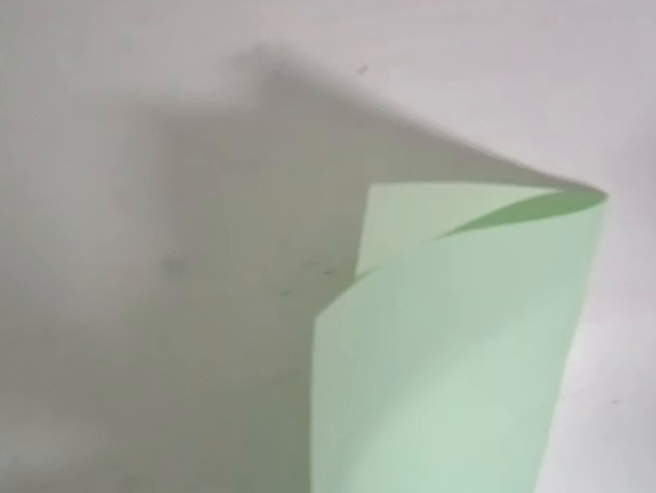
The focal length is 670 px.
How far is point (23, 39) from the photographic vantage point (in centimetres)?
7.7

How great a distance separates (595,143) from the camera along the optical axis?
98mm

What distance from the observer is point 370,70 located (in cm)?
8.7

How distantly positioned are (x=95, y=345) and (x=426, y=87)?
0.182ft

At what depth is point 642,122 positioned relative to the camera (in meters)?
0.099

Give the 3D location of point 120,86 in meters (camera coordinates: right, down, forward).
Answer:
(-0.025, -0.018, 0.081)

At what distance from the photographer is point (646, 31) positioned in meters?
0.094

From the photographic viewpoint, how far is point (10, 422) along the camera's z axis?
94mm

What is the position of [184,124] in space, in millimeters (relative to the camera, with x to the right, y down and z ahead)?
(-18, -14, 84)

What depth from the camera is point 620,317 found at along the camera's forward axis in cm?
11.1

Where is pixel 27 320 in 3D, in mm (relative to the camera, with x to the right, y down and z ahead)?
(-39, 9, 89)

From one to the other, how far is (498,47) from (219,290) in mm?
49

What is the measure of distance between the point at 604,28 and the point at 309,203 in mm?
47

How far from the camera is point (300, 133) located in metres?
0.088

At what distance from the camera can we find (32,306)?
88 mm
